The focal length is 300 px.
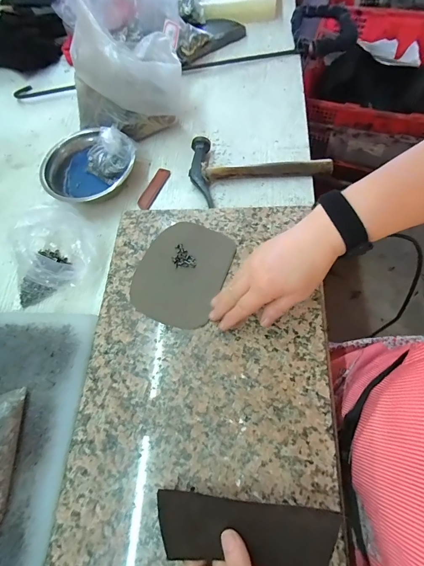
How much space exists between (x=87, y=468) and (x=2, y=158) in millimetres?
603

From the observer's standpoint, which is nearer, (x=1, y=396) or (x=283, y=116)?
(x=1, y=396)

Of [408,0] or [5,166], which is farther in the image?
[408,0]

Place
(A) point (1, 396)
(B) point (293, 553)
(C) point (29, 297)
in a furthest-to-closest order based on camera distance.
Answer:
(C) point (29, 297) > (A) point (1, 396) > (B) point (293, 553)

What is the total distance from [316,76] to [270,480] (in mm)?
1054

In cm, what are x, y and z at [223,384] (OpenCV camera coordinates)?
(1.4, 12.0, 35.3)

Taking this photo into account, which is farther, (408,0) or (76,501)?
(408,0)

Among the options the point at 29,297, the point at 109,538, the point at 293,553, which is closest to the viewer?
the point at 293,553

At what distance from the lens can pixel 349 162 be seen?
1022 millimetres

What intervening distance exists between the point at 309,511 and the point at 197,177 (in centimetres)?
45.9

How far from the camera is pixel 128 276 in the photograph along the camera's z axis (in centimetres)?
42.7

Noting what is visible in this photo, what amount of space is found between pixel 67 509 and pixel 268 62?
2.731 feet

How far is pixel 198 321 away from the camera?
38.9 centimetres

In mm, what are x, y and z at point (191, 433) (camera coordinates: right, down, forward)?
(-23, 170, 335)

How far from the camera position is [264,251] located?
320 millimetres

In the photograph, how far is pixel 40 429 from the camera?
34.7 centimetres

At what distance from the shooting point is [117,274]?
1.413 feet

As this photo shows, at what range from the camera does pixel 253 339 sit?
371mm

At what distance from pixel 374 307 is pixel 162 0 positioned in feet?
3.731

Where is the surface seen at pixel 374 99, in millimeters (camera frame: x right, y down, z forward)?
(503, -568, 922)

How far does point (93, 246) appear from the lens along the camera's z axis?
454 millimetres

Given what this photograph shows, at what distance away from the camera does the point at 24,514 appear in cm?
31.6

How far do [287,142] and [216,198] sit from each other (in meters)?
0.174
